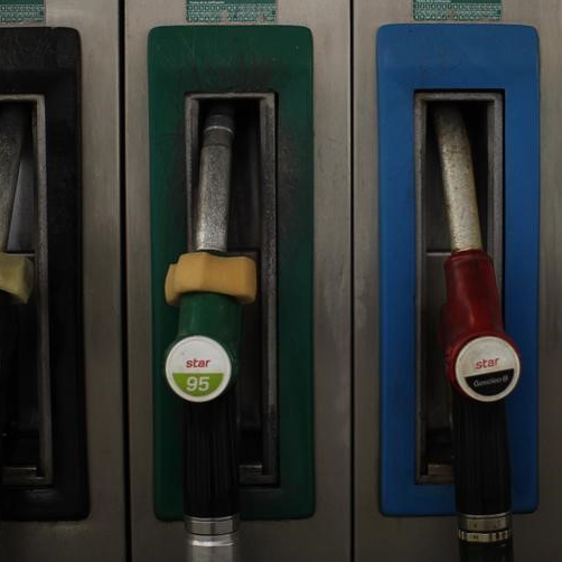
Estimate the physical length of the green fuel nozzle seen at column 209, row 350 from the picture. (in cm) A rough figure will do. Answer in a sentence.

The real-world length of the green fuel nozzle seen at column 209, row 350 comes to approximately 36 cm.

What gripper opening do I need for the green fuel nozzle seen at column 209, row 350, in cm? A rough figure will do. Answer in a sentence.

The green fuel nozzle seen at column 209, row 350 is roughly 5 cm across.

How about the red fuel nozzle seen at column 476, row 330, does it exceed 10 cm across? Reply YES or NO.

NO.

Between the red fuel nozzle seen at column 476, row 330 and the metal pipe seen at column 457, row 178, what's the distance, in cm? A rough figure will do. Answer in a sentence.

The metal pipe seen at column 457, row 178 lies at a distance from the red fuel nozzle seen at column 476, row 330 of about 14 cm.

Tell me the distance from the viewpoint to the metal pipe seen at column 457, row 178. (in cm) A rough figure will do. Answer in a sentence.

The picture puts the metal pipe seen at column 457, row 178 at a depth of 99 cm.

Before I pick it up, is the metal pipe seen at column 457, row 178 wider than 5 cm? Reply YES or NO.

NO.

